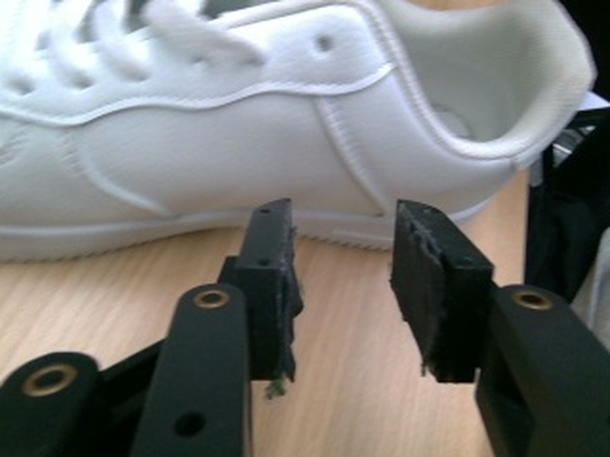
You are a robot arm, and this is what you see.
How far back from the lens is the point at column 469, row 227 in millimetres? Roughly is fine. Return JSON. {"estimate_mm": 231}
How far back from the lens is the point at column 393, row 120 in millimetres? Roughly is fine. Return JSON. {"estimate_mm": 120}
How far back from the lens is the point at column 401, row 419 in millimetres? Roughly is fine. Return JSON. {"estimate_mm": 174}
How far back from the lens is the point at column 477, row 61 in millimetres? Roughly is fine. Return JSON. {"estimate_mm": 179}
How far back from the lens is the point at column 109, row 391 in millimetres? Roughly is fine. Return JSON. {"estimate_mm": 62}
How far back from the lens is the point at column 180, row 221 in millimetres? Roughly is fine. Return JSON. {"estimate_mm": 149}
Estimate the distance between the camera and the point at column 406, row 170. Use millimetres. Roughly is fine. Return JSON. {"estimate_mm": 133}
